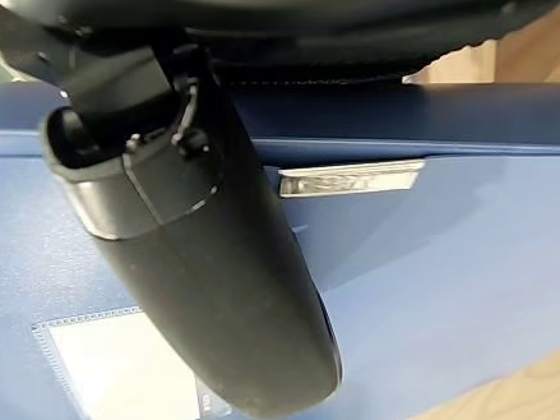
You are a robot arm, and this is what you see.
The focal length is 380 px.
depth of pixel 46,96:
7.7 centimeters
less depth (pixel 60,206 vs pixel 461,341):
pixel 60,206
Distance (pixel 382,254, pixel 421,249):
1.1 centimeters
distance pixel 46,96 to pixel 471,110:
9.7 centimeters
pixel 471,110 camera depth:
9.6 centimeters
